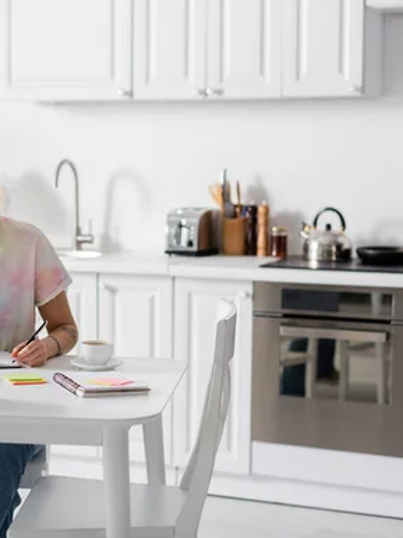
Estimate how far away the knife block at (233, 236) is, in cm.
467.6
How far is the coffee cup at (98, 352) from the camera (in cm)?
269.1
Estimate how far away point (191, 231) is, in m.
4.645
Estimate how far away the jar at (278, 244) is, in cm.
459.8
